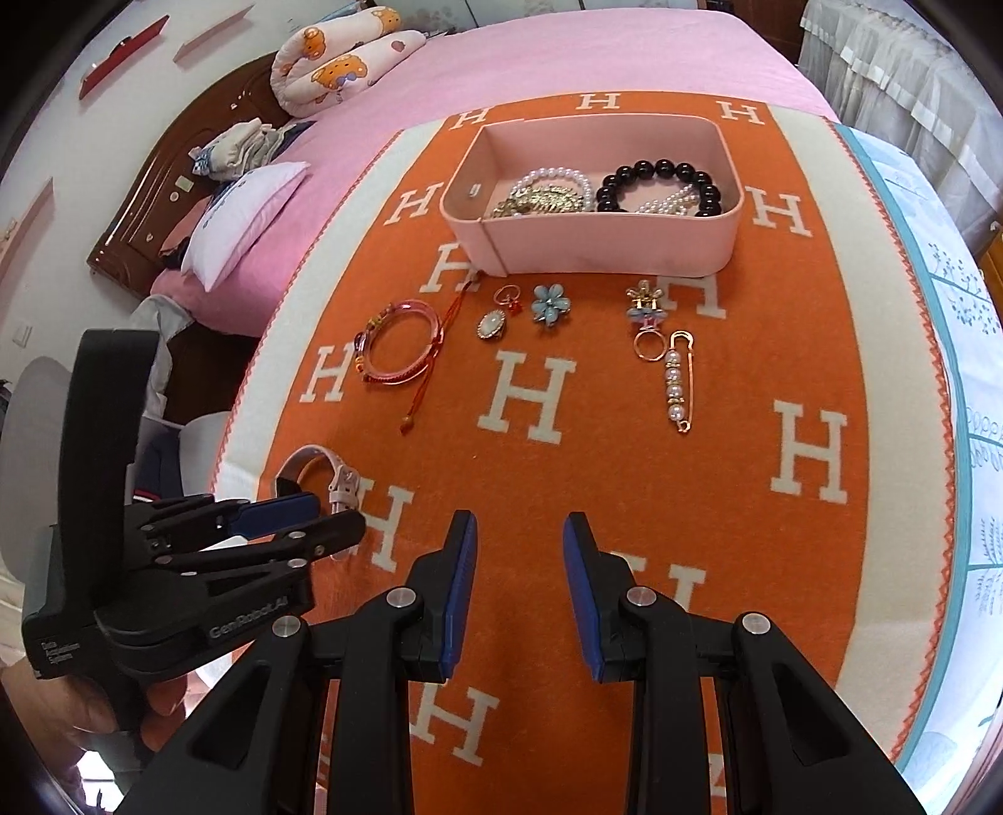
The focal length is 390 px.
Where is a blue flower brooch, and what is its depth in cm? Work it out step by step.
Pixel: (550, 306)
Opposite edges: (530, 305), (570, 305)
Apparent span = 570 − 530 = 40 px
True span ≈ 2.1 cm
Distance = focal length × true span ÷ apparent span = 390 × 2.1 ÷ 40 = 20.5 cm
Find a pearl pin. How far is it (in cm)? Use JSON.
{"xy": [676, 382], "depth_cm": 17.2}
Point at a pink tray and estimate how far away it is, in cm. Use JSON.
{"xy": [596, 245], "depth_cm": 18.6}
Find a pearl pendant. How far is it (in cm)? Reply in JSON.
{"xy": [493, 326], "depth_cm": 21.1}
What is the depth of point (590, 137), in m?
0.22
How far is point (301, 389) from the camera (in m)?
0.25
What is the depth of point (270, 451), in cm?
24.2
